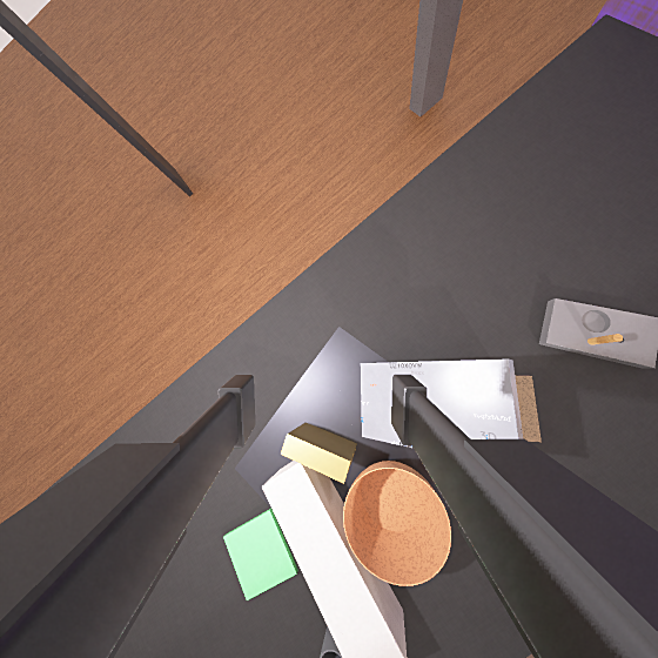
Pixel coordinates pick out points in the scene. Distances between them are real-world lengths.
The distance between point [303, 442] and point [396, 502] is 17.3 cm.
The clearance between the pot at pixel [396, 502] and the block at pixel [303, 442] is 1.1 cm.
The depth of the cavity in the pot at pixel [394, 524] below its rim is 6.9 cm.
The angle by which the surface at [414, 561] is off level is 79 degrees.
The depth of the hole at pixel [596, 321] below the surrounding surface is 0.8 cm.
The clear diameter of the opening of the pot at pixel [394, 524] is 12.4 cm.
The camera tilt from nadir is 16 degrees.
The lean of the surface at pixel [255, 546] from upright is 90 degrees.
